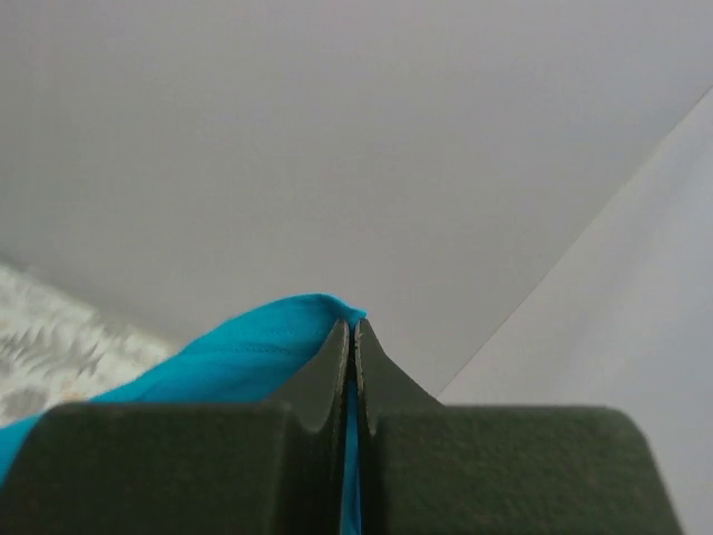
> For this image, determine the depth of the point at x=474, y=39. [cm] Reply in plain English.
Depth: 52.9 cm.
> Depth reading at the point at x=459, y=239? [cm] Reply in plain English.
Looks like 65.9 cm.
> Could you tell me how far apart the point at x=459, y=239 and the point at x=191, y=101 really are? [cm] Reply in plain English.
Roughly 44.0 cm.
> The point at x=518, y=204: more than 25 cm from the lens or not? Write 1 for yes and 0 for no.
1
